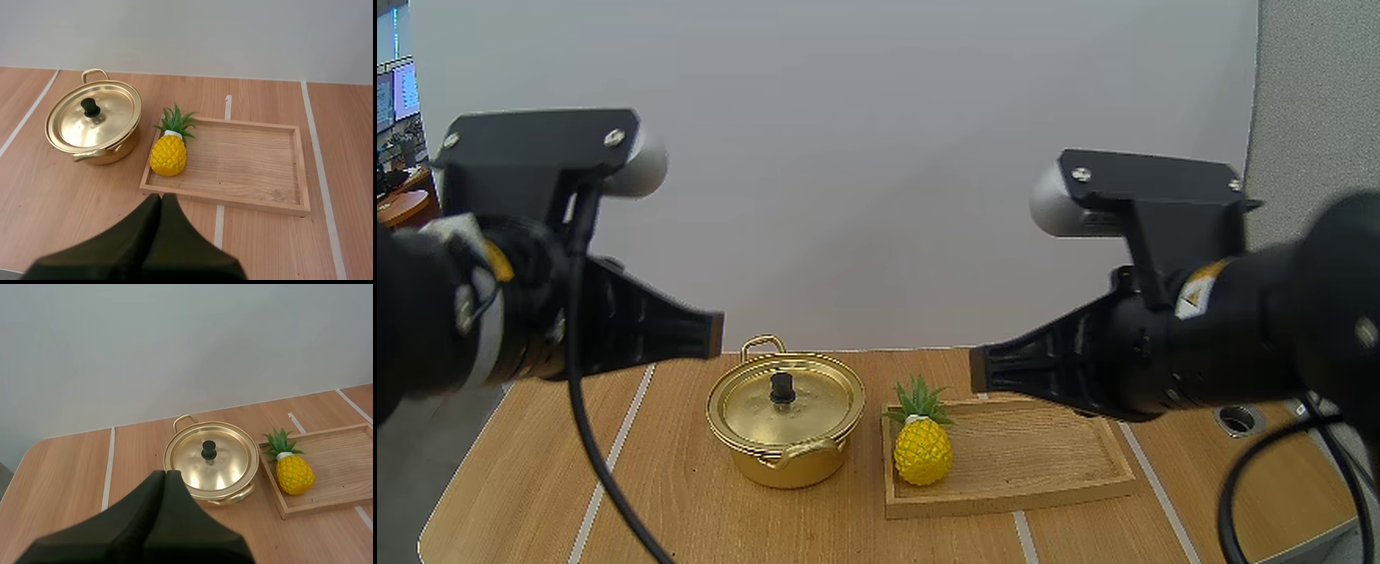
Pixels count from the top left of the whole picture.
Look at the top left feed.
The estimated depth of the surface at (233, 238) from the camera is 33.3 centimeters.
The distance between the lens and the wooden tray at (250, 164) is 39.2 centimeters.
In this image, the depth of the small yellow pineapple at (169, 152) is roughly 34.8 centimeters.
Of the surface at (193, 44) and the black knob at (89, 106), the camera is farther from the surface at (193, 44).
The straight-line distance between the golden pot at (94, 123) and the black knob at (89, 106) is 3.0 centimeters.
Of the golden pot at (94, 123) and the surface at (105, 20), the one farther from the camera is the surface at (105, 20).
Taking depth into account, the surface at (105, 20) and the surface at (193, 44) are 18.7 centimeters apart.
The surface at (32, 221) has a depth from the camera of 36.8 centimeters.
